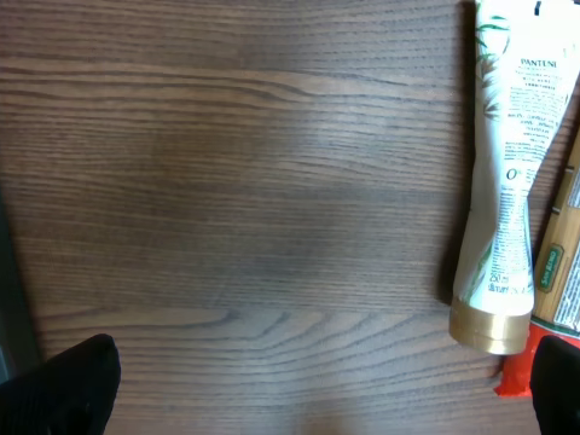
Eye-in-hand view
the surface at (x=411, y=323) range from camera: 11.1 inches
depth order the surface at (x=401, y=97) vs the surface at (x=210, y=335) - farther: the surface at (x=210, y=335)
the surface at (x=488, y=332) or the surface at (x=317, y=273) farther away: the surface at (x=317, y=273)
